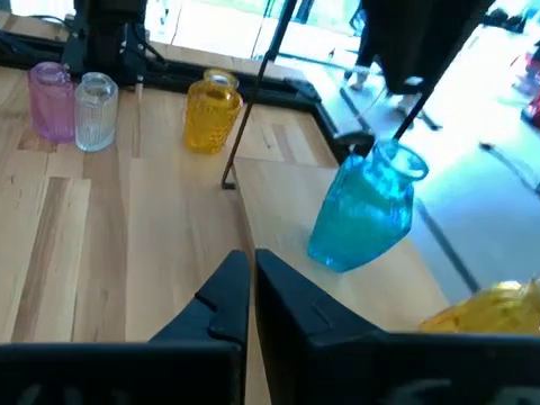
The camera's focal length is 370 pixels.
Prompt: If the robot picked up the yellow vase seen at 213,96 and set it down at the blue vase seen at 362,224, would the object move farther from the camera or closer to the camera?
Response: Closer.

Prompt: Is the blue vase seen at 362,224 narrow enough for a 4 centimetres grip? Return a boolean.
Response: False

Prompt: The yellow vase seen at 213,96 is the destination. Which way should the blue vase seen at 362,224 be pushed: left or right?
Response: Left.

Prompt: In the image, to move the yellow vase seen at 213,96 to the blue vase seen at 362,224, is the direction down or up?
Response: Down.

